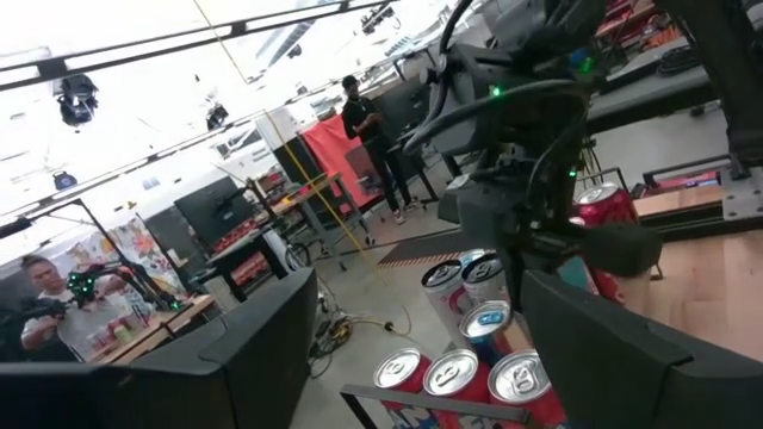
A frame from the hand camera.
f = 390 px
Seen from the wrist camera, the silver can at (x=483, y=278) is offset from the fingertips by 91 millimeters right.
The silver can at (x=483, y=278) lies ahead of the gripper tips, along the gripper axis, by 258 millimeters.
